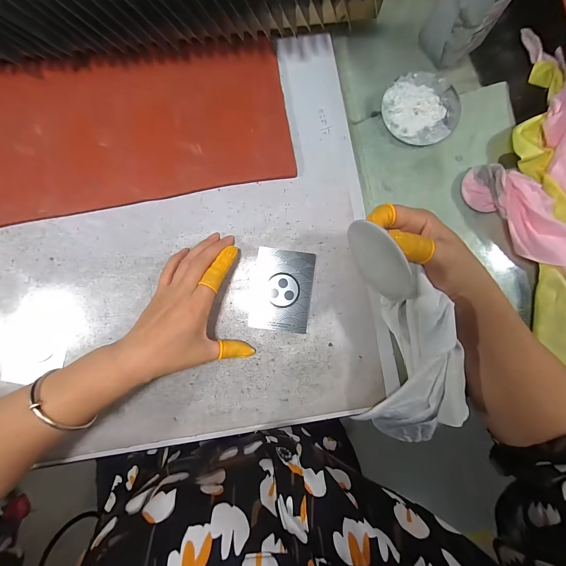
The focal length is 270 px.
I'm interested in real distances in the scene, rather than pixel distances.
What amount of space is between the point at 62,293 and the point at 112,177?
0.464ft

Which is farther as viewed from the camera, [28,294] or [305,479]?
[28,294]

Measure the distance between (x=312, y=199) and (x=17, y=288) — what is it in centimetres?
34.7

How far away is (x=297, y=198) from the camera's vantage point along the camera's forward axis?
303 mm

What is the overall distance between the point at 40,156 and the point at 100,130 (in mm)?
76

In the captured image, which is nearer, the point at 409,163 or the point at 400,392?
the point at 400,392

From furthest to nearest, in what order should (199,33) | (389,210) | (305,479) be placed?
(199,33), (389,210), (305,479)

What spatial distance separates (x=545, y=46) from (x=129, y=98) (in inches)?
18.36

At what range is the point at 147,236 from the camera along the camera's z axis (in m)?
0.304

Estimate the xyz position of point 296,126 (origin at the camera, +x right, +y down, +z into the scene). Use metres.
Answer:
(0.015, -0.177, 0.308)

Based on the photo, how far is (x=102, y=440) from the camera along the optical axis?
289mm

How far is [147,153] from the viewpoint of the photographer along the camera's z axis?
0.301 metres

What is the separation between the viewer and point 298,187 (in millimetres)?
303

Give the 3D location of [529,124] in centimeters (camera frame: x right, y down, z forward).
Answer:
(26.7, -17.1, 29.5)

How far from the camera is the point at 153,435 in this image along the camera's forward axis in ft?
0.953

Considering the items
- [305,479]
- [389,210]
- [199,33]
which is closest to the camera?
[305,479]

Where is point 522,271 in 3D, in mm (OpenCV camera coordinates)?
(254, -12, 289)

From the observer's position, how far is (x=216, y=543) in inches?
5.38

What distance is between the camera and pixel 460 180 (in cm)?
30.3

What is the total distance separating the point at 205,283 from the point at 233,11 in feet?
0.833

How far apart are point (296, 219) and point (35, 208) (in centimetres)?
29.2

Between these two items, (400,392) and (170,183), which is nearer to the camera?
(400,392)

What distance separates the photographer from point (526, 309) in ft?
0.951
